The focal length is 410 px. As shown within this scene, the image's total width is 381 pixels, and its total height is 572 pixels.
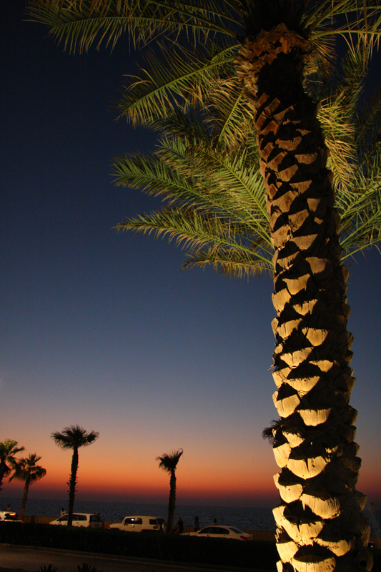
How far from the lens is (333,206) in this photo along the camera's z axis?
4.00 m

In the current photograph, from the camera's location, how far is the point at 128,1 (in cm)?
608

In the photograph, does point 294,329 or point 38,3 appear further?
point 38,3

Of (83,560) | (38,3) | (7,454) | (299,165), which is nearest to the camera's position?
(299,165)

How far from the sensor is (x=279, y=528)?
3.21 m

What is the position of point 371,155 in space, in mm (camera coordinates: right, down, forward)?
(3670, -2647, 8242)

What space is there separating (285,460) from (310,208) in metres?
2.24

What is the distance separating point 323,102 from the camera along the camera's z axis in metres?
8.11

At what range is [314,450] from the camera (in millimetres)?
3100

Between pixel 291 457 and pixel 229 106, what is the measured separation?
6365 mm

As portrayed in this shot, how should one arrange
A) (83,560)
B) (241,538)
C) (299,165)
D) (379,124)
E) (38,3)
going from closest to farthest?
(299,165) < (38,3) < (379,124) < (83,560) < (241,538)

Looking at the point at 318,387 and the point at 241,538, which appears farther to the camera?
the point at 241,538

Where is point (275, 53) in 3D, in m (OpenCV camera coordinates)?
(0.97, -2.66, 4.64)

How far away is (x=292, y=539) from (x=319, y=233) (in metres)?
2.53

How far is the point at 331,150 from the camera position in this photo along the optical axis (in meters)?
7.41

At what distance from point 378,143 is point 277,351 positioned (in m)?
6.27

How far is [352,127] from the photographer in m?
7.95

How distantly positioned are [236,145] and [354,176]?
243 centimetres

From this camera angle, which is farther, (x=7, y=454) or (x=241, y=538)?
(x=7, y=454)

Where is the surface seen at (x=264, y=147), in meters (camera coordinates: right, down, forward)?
(0.80, -1.49, 4.38)

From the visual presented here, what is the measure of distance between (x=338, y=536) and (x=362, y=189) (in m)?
6.81

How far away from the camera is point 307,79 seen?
297 inches

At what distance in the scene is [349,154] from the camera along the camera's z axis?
7.59 meters
